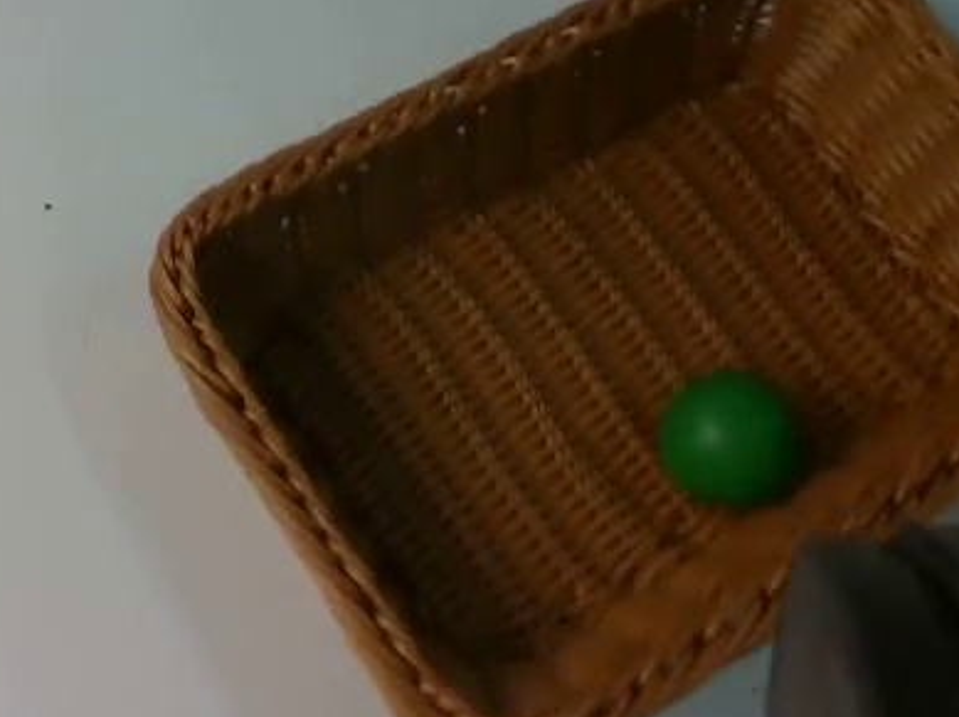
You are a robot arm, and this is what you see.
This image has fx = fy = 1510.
Q1. To remove the smooth ball from the shot by discarding one half, right or left, which half goes?
A1. right

Q2. Should the camera swing left or right to bring the smooth ball toward the centre of the view?
A2. right

